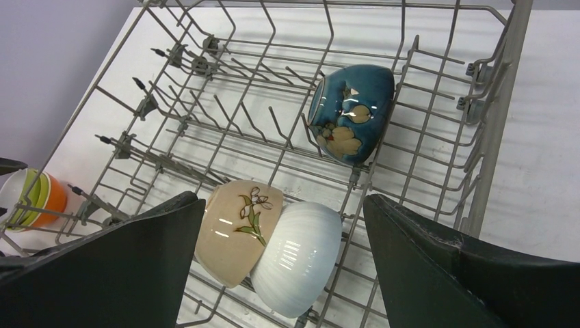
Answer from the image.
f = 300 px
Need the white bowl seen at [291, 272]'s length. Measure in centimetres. 10.8
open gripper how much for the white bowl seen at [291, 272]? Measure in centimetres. 6.2
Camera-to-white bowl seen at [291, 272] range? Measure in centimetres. 26.2
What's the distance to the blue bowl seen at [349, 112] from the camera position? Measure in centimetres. 30.2
